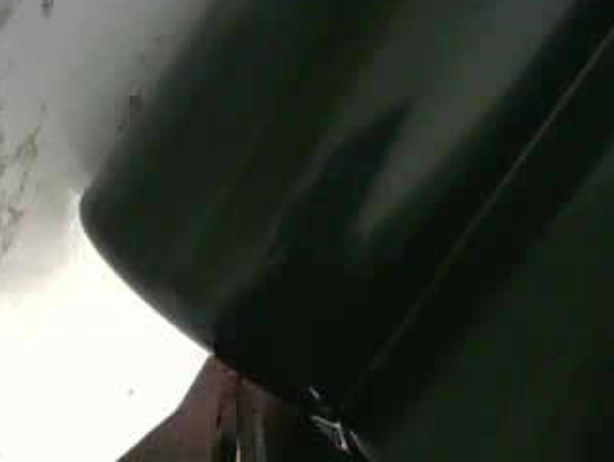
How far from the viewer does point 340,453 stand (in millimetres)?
91

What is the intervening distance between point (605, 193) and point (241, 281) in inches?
1.99

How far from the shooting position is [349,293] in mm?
106

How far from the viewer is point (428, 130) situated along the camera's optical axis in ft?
0.342

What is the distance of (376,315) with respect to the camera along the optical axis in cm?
10.7

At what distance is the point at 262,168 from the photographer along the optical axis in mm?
108

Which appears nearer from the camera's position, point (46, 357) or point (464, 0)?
point (464, 0)

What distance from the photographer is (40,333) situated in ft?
0.475

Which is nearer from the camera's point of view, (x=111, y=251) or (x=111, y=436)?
(x=111, y=251)

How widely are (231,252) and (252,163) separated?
0.013m

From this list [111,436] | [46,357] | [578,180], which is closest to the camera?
[578,180]

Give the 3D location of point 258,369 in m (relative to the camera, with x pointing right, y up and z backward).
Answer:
(-0.007, -0.020, -0.108)

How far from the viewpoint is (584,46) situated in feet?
0.339

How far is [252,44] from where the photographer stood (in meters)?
0.111

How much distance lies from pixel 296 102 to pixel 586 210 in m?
0.042

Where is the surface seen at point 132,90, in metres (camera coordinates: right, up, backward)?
(-0.030, 0.024, -0.129)

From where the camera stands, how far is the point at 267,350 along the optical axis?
4.24 inches

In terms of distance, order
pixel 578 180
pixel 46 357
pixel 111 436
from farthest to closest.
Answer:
pixel 111 436
pixel 46 357
pixel 578 180

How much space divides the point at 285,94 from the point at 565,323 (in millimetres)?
49

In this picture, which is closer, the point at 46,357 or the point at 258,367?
the point at 258,367

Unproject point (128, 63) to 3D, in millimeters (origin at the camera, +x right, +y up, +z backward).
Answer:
(-30, 28, -125)

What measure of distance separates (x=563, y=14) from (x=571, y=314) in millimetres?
40
